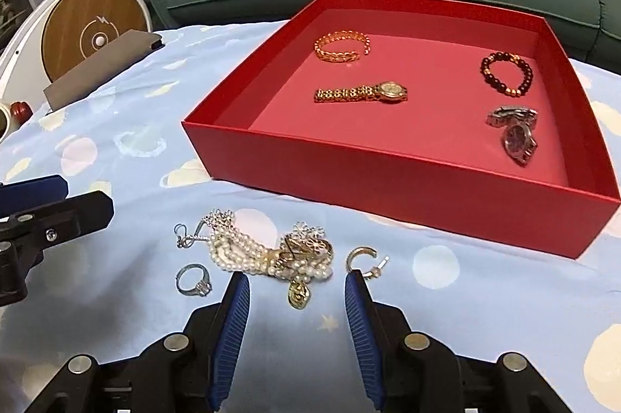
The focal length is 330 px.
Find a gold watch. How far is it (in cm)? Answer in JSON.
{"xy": [363, 92], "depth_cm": 24.7}
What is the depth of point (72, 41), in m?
0.833
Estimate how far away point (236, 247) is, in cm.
18.3
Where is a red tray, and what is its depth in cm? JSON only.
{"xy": [393, 177], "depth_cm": 14.8}
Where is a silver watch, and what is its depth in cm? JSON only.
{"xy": [515, 131], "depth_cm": 17.8}
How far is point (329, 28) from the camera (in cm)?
33.8
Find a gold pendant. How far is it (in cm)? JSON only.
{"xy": [298, 294], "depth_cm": 15.5}
